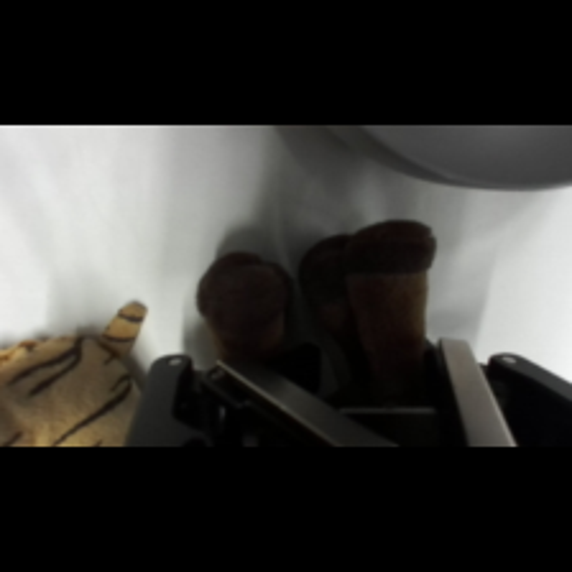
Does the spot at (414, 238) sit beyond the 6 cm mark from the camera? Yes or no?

yes

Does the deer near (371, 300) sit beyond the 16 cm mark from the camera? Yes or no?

no

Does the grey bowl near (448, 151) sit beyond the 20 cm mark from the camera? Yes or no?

no

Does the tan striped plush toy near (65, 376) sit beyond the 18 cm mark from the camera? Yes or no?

no

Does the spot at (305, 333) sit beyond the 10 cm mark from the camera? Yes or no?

yes

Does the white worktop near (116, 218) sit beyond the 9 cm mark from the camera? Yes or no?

yes

